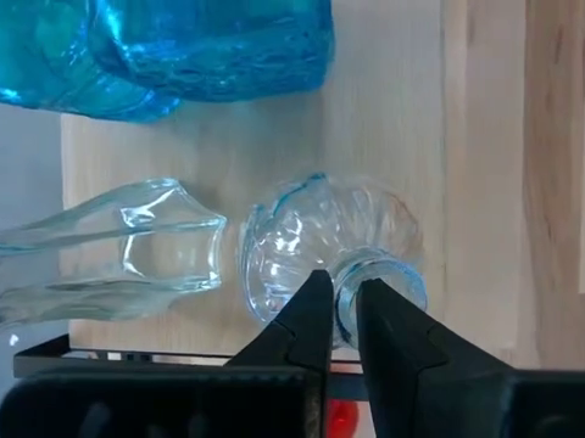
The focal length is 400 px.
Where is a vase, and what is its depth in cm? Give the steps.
Location: (132, 243)
Endpoints: (55, 215), (78, 317)
Span in the image = √((78 - 55)² + (317 - 215)²) = 105 px
Actual span ≈ 5.1 cm
Distance from the camera = focal length · actual span / span in the image = 400 · 5.1 / 105 = 19.4 cm
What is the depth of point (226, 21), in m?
0.110
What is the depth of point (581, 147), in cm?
30.1
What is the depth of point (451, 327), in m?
0.323
